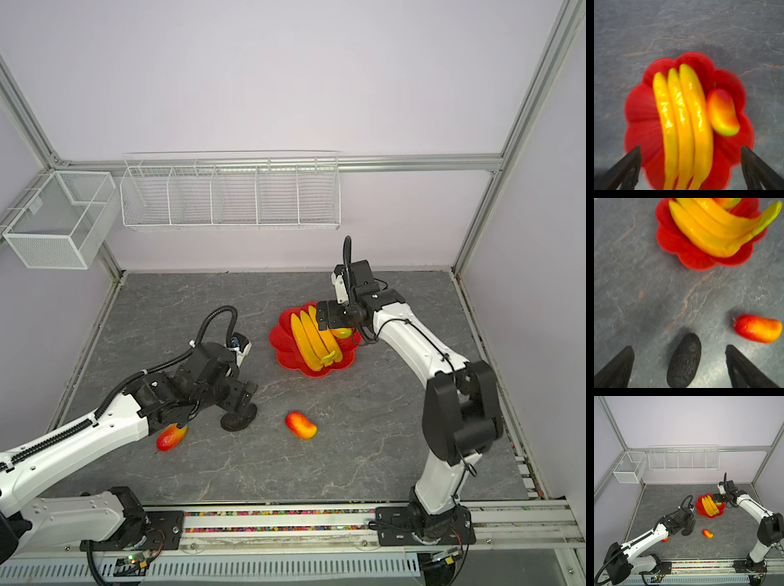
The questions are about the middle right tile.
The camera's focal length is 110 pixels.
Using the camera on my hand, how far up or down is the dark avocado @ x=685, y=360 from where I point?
About 97 millimetres down.
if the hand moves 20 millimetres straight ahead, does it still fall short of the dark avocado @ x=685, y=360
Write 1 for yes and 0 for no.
1
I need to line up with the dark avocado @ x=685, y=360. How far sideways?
Just about 17 millimetres right.
